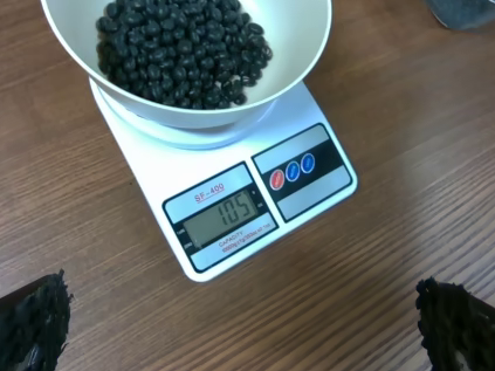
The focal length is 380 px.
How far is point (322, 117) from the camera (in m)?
0.30
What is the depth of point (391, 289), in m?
0.30
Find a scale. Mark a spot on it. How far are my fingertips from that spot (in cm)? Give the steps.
Where the fingertips would meet: at (251, 299), depth ~ 9.5 cm
Scale: at (241, 179), depth ~ 27.6 cm
Ahead = object depth - fingertip depth = 27.6 - 9.5 = 18.1 cm
Right of the fingertips ~ -0.9 cm
Down from the fingertips ~ -2.3 cm
Straight-line distance = sqrt(ahead**2 + right**2 + down**2) = sqrt(18.1**2 + (-0.9)**2 + (-2.3)**2) = 18.3 cm
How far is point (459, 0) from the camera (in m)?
0.35
